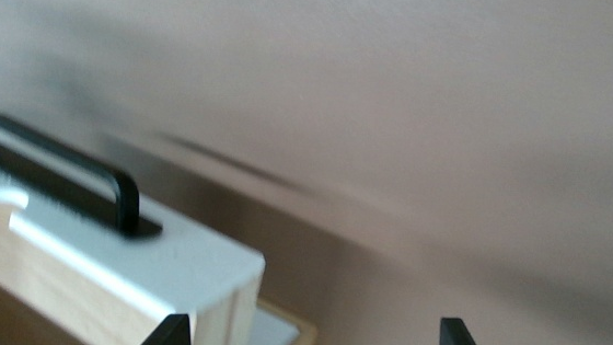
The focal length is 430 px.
Is the handle at (123, 186) at a distance of less than 7.6 centimetres from the tips of the gripper fingers?
=> no
